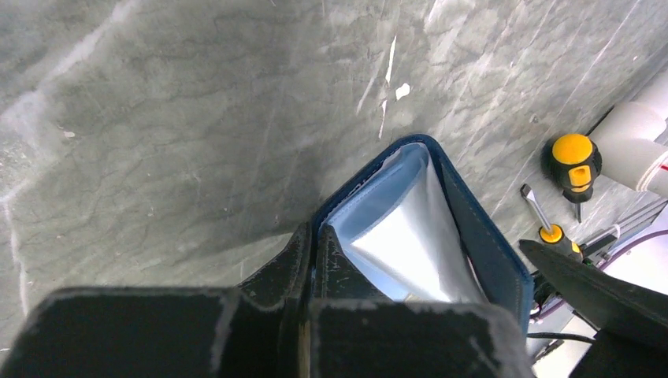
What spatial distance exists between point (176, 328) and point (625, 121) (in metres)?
0.308

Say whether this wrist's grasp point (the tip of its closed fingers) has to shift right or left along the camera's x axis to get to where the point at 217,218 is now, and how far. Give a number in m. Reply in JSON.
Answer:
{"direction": "left", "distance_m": 0.038}

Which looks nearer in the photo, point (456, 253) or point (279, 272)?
point (279, 272)

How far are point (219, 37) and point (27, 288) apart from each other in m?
0.099

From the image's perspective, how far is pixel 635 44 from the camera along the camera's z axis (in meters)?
0.217

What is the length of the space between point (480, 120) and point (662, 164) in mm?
145

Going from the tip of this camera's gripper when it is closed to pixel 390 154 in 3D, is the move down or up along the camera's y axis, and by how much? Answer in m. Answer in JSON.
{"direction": "up", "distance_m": 0.034}

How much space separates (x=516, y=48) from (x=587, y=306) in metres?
0.144

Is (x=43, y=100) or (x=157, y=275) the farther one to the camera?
(x=157, y=275)

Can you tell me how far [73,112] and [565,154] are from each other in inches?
9.90

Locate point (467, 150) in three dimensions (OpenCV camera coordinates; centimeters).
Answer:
(7.4, -2.2, 18.8)

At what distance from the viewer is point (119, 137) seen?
9.6cm

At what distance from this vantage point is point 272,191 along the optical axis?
13.5cm

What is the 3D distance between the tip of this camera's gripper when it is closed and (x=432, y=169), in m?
0.062

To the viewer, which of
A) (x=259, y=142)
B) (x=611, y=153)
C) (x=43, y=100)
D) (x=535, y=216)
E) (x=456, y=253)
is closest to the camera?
(x=43, y=100)

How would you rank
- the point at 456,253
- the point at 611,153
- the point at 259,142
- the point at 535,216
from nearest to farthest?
the point at 259,142
the point at 456,253
the point at 611,153
the point at 535,216

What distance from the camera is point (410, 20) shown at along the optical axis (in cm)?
12.3

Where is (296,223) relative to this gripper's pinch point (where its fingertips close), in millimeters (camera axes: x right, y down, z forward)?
(-10, -3, 2)

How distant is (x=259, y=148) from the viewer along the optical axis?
0.121 meters

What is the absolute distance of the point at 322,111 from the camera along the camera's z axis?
126mm

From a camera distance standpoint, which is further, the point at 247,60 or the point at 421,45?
the point at 421,45

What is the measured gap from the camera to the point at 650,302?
0.512 feet

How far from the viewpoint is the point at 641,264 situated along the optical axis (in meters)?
0.636

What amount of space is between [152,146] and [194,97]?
0.020m

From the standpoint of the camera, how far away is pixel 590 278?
168 mm

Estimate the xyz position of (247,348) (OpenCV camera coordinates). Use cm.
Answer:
(-1.0, 1.9, 4.0)

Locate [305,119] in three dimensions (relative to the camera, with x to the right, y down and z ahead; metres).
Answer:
(-0.010, -0.026, 0.124)
